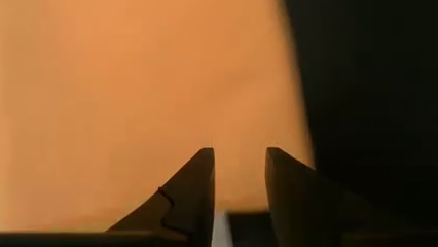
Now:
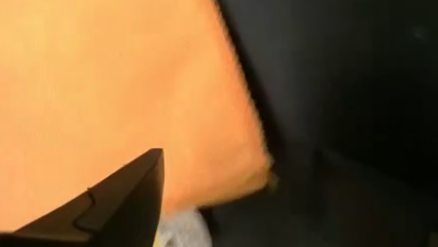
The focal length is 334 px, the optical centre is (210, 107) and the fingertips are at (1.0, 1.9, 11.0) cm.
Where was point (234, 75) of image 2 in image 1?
[293, 95]
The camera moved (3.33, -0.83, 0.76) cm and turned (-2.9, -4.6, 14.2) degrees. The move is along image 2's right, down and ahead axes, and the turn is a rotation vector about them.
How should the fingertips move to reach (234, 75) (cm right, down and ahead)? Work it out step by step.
In image 1: (293, 95)
Lens distortion: small
Corrected for the turn = (293, 95) rotated by (2.9, 4.6, -14.2) degrees = (314, 54)
Parallax in x = 314 - 234 = 80 px
Pixels from centre = 314 - 210 = 104 px
Depth = (focal length * move right - pixels from centre * move ahead) / parallax = (334 * 3.33 - 104 * 0.76) / 80 = (1112.22 - 79.04) / 80 = 1033.18 / 80 = 12.9 cm
Right of the camera = (x - centre x) * depth / focal length = (234 - 210) * 12.9 / 334 = 0.9 cm
Down from the camera = (y - centre y) * depth / focal length = (75 - 107) * 12.9 / 334 = -1.2 cm
From the fingertips = (right, down, depth) - fingertips = (0.9, -1.2, 12.9) - (1.0, 1.9, 11.0) = (-0.1, -3.1, 1.9) cm
Between the fingers? no
